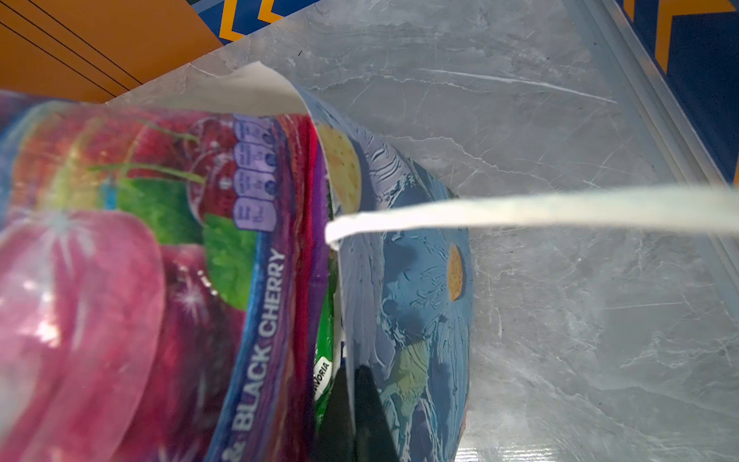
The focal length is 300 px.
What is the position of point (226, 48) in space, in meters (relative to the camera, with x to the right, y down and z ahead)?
(-0.264, -0.316, 0.514)

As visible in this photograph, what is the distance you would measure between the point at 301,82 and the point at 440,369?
43.6 centimetres

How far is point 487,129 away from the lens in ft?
1.208

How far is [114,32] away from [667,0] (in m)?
0.799

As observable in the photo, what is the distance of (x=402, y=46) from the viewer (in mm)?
423

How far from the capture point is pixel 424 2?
430 millimetres

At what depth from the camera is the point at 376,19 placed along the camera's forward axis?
445 millimetres

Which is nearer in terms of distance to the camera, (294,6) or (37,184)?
(37,184)

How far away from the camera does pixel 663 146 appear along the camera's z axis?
33.8 centimetres

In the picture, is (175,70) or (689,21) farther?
(175,70)

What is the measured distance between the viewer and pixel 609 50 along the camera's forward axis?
367mm

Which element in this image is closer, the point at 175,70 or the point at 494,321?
the point at 494,321

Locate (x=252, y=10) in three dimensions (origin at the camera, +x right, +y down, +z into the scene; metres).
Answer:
(-0.207, -0.366, 0.492)

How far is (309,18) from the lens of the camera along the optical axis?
0.479 meters

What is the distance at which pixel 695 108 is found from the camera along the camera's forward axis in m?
0.354

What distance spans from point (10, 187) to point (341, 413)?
0.273 ft

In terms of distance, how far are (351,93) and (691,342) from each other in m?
0.445
